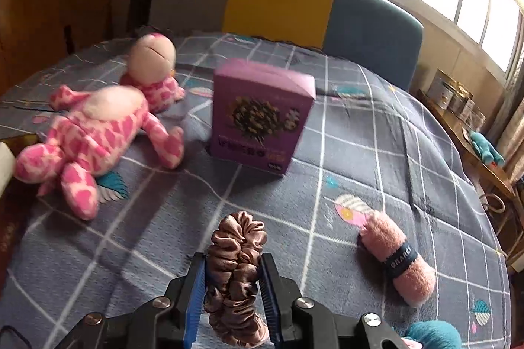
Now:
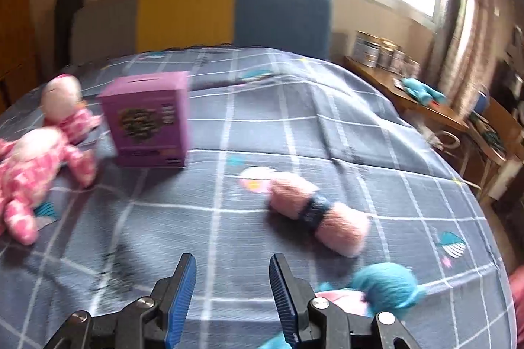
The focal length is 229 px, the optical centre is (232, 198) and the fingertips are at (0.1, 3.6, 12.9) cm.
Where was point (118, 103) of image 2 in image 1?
[237, 88]
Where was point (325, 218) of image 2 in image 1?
[409, 269]
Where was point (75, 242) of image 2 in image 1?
[150, 233]
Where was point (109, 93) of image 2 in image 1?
[229, 74]
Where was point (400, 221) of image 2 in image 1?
[451, 281]
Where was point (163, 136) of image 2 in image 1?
[274, 139]
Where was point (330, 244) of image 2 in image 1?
[403, 293]
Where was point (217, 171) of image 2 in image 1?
[314, 190]
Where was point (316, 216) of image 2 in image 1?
[400, 264]
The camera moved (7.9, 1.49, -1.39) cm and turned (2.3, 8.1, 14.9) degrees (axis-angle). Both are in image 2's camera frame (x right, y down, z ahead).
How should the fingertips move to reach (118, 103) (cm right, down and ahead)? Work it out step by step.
In image 1: (237, 88)
Lens distortion: too large to triangulate
Depth ≈ 21.8 cm
Right of the camera ≈ -12.8 cm
Down from the camera ≈ -10.7 cm
From the fingertips = (right, down, depth) − fingertips = (-12.8, -10.7, 21.8) − (0.1, 3.6, 12.9) = (-12.9, -14.3, 8.9) cm
Is that point where the fingertips would close? no
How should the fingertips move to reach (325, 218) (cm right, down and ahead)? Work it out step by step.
In image 1: (409, 269)
Lens distortion: too large to triangulate
Depth ≈ 21.9 cm
Right of the camera ≈ 9.5 cm
Down from the camera ≈ 2.0 cm
From the fingertips = (right, down, depth) − fingertips = (9.5, 2.0, 21.9) − (0.1, 3.6, 12.9) = (9.4, -1.6, 9.0) cm
Is that point where the fingertips would close? no
